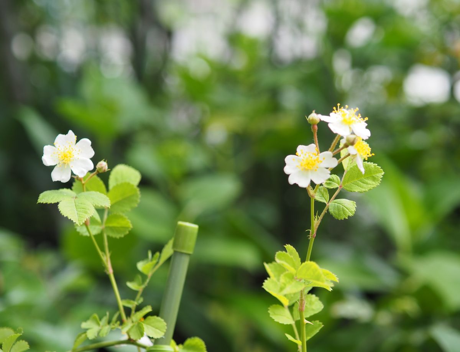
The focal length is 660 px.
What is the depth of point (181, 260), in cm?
31.9
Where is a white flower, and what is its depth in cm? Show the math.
Pixel: (308, 165)
Edge pixels: (284, 171), (336, 159)
Span in the image = √((336 - 284)² + (171 - 159)²) = 53 px
Physical span ≈ 2.3 cm
Distance from the camera = focal length · physical span / span in the image = 660 · 2.3 / 53 = 28.6 cm
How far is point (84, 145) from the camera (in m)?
0.302
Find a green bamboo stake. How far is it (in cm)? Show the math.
Pixel: (177, 276)
Edge pixels: (163, 343), (187, 222)
Span in the image = √((187 - 163)² + (343 - 222)²) = 123 px
Physical span ≈ 6.0 cm
Distance from the camera = focal length · physical span / span in the image = 660 · 6.0 / 123 = 32.2 cm
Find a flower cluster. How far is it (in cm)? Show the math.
Pixel: (326, 160)
Edge pixels: (289, 182), (367, 117)
Span in the image = √((367 - 289)² + (182 - 117)²) = 102 px
Physical span ≈ 4.5 cm
Distance from the camera = focal length · physical span / span in the image = 660 · 4.5 / 102 = 29.1 cm
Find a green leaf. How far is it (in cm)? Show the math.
Pixel: (361, 179)
Edge pixels: (342, 185), (382, 170)
Span in the image = √((382 - 342)² + (185 - 170)²) = 43 px
Physical span ≈ 1.9 cm
Distance from the camera = focal length · physical span / span in the image = 660 · 1.9 / 43 = 29.2 cm
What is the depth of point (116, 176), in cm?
34.9
